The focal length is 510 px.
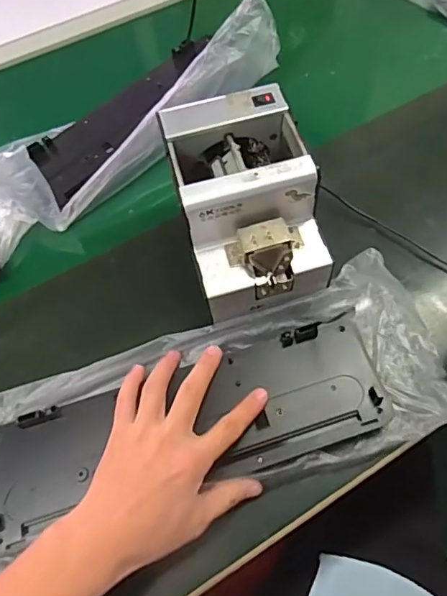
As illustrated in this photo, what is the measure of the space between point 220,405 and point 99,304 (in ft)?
0.581

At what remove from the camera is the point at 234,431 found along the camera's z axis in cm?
44.7

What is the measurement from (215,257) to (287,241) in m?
0.070

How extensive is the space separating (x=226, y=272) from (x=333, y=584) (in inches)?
13.66

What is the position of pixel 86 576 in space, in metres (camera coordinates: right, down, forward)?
(-0.096, 0.195, 0.380)

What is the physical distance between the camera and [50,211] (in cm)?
58.2

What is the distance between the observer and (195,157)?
488 mm

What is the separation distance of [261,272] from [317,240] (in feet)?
0.207

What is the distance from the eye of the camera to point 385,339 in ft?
1.646

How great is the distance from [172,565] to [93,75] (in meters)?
1.102

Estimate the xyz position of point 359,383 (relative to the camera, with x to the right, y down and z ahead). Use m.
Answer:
(0.127, 0.078, 0.477)

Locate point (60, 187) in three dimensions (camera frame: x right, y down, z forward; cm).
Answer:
(-20.0, -13.8, 61.6)

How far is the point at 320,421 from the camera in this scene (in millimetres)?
467

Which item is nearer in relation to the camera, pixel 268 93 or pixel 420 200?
pixel 268 93

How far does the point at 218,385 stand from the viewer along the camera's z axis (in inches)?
19.12

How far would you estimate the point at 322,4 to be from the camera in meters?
0.900

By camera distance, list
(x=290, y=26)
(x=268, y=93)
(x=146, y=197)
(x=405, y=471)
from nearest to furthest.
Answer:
(x=268, y=93)
(x=146, y=197)
(x=405, y=471)
(x=290, y=26)

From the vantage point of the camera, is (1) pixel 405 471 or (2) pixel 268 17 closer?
(2) pixel 268 17

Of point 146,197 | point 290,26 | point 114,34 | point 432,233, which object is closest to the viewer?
point 432,233

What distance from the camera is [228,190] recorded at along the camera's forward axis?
1.426ft

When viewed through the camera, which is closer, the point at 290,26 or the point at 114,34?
the point at 290,26

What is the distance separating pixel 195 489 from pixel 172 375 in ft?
0.356

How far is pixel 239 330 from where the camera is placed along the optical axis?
1.689 ft
